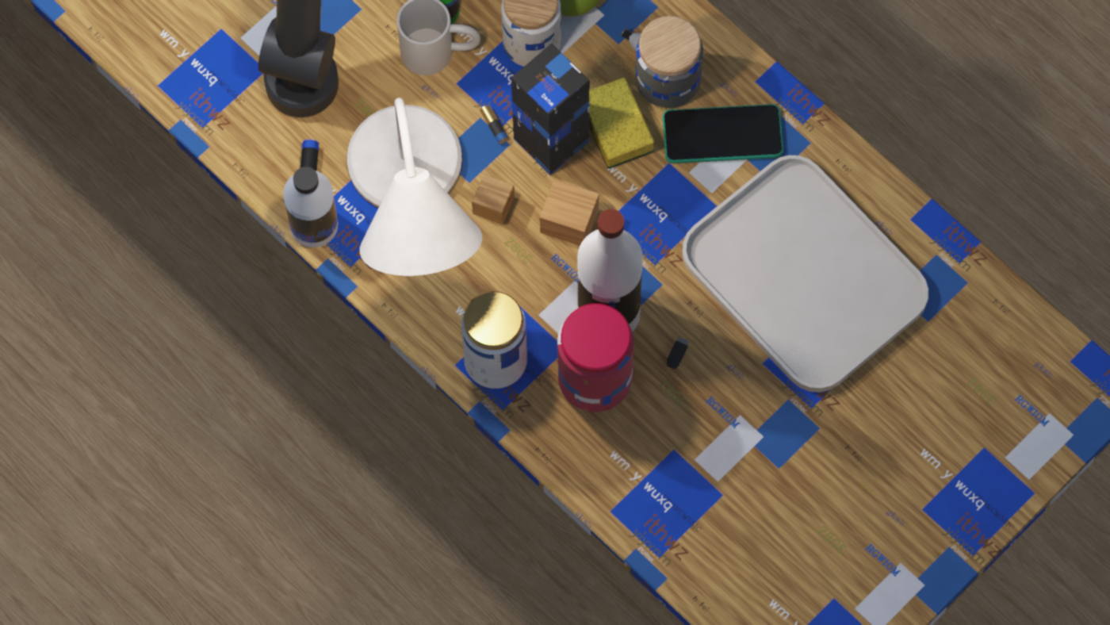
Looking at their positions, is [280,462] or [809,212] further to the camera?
[280,462]

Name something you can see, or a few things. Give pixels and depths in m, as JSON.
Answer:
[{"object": "jar", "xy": [494, 339], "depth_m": 4.291}, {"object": "box", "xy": [550, 109], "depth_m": 4.347}]

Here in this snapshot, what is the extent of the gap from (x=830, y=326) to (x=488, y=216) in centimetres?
43.9

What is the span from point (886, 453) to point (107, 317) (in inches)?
53.80

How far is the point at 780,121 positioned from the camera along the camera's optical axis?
178.62 inches

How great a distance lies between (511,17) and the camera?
4461 millimetres

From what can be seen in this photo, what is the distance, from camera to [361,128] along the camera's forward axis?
4525 millimetres

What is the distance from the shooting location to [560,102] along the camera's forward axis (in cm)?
435.0

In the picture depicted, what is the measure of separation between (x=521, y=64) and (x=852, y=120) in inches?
36.78

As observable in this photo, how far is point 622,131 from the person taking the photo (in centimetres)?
450.4

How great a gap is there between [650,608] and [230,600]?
587mm

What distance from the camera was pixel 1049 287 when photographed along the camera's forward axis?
5273 millimetres

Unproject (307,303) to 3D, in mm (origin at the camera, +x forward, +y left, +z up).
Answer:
(5271, 357, 13)

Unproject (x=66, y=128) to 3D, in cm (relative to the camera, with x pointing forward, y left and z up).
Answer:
(536.8, 71.5, 27.0)

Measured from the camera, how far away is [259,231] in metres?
5.310

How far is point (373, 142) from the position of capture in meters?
4.518
